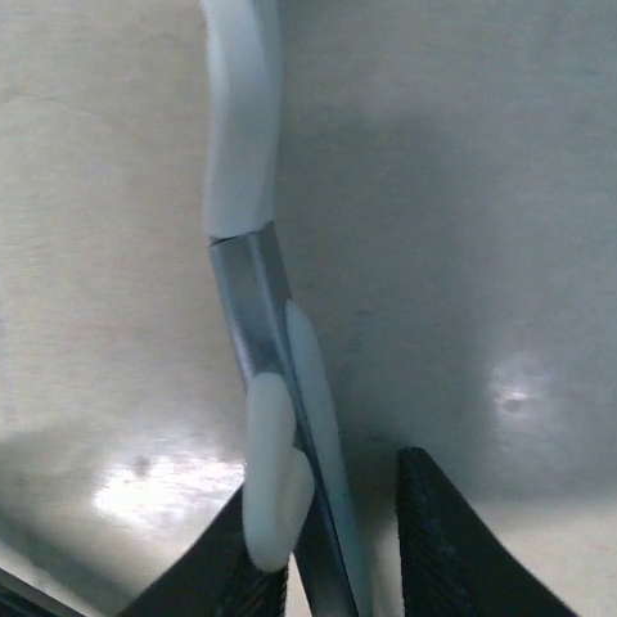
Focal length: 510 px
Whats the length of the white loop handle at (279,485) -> 2.7 centimetres
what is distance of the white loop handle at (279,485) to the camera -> 7.3 centimetres
